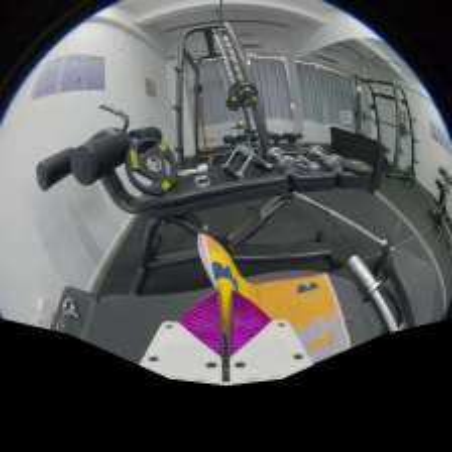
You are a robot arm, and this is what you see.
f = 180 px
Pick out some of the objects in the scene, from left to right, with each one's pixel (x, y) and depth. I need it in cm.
1. black foam roller pad: [93, 160]; 38.9 cm
2. black foam roller pad: [150, 132]; 79.1 cm
3. black weight plate: [152, 158]; 65.7 cm
4. chrome dumbbell handle: [202, 168]; 74.3 cm
5. gray curtain: [212, 75]; 304.9 cm
6. black weight plate: [243, 93]; 144.0 cm

